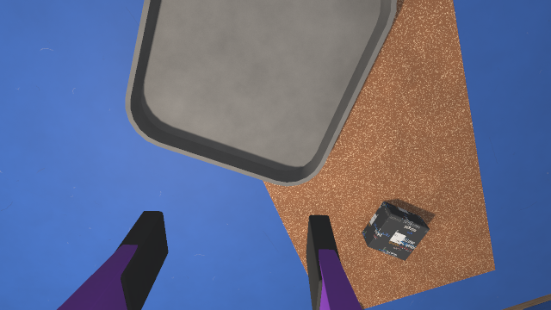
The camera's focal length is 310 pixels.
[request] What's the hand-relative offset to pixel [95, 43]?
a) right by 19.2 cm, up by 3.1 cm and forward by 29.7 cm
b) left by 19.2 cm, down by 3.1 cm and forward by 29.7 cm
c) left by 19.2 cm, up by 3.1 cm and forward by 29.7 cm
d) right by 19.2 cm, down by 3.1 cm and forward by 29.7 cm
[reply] c)
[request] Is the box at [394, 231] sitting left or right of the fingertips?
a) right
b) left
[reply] a)
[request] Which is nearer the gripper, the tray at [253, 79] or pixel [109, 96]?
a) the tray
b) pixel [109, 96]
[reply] a)
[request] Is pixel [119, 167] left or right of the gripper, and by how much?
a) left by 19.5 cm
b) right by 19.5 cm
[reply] a)
